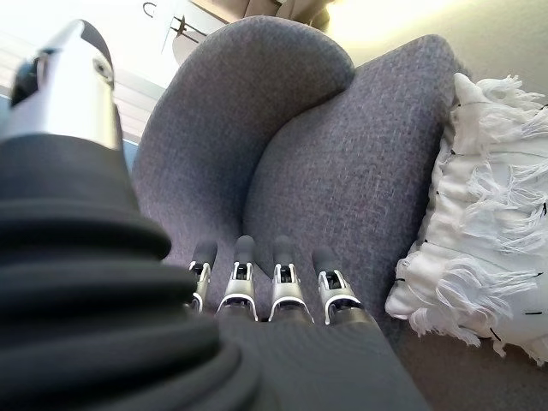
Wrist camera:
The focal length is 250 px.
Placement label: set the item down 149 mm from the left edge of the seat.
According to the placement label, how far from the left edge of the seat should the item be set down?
149 mm
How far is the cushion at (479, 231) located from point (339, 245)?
Approximately 195 millimeters
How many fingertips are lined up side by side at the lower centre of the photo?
There are four fingertips lined up side by side.
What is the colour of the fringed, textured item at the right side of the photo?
The fringed item is mainly white.
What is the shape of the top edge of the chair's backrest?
The top edge of the backrest is curved and rounded.
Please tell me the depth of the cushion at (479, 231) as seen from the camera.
Approximately 339 millimeters
